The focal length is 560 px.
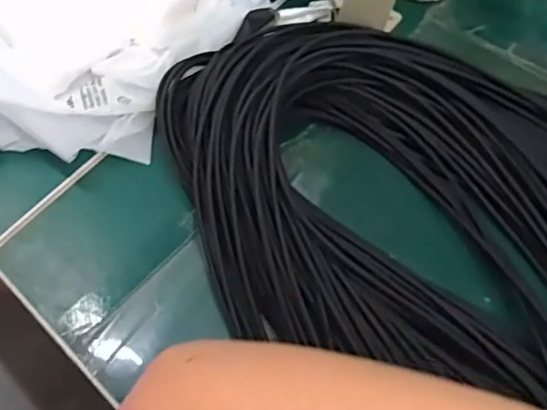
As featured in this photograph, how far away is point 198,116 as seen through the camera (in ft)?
1.33

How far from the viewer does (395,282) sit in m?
0.39

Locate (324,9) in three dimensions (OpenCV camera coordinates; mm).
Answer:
(45, -176, 504)

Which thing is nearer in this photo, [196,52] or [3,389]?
[196,52]

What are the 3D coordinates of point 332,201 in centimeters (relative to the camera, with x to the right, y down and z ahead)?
(6.4, -0.9, 69.7)

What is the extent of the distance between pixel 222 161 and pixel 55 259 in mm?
138

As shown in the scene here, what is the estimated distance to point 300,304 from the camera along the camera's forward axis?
359mm

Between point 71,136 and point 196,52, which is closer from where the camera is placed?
point 71,136

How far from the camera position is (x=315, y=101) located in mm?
444

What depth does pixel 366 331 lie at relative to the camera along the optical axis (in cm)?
35.6

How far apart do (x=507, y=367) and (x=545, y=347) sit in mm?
29

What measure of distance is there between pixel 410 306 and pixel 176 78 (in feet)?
0.72

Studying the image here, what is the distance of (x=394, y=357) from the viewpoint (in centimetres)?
35.4

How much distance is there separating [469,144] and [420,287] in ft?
0.36

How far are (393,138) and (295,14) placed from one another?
0.15 meters

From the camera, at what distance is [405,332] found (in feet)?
1.20

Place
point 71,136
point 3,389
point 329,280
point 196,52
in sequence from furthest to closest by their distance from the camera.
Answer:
point 3,389 > point 196,52 > point 71,136 > point 329,280

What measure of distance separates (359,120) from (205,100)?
0.12 m

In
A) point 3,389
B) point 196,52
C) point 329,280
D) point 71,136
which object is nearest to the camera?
point 329,280

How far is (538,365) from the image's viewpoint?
0.38m

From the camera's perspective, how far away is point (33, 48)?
417 millimetres

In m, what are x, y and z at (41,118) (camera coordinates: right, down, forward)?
(-0.173, -0.063, 0.393)

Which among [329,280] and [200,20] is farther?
[200,20]
